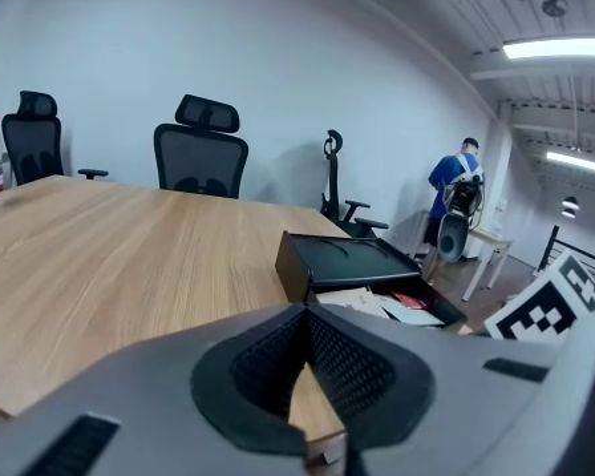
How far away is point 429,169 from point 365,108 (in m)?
1.166

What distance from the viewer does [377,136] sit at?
167.4 centimetres

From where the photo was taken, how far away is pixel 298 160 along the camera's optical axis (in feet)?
5.152

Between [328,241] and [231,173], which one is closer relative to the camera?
[328,241]

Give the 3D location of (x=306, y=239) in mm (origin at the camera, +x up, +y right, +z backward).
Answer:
(-4, 16, -379)

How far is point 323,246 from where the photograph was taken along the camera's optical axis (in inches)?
14.69

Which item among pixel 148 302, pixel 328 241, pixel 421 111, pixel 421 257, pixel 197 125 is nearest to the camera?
pixel 148 302

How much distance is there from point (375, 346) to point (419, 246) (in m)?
2.868

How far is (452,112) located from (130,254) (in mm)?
3129

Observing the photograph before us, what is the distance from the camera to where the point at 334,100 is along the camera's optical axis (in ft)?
4.660

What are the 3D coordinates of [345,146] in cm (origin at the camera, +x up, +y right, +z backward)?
(80.7, 43.7, -163.7)

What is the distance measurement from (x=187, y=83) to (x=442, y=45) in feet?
8.844

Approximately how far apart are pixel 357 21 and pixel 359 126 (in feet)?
3.336

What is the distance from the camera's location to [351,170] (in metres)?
1.750

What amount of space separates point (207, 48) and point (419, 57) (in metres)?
2.098

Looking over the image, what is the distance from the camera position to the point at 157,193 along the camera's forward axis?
0.645 meters

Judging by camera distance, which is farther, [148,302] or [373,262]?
[373,262]

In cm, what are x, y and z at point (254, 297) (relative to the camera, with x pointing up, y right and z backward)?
(-9.5, -6.8, -31.7)

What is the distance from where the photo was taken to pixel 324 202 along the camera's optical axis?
153.7 centimetres

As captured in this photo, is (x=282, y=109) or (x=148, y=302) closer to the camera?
(x=148, y=302)

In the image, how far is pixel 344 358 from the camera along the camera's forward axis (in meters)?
0.081

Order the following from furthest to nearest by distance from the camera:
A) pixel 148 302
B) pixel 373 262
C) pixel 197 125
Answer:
pixel 197 125 → pixel 373 262 → pixel 148 302

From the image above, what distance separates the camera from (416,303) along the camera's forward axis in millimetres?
326
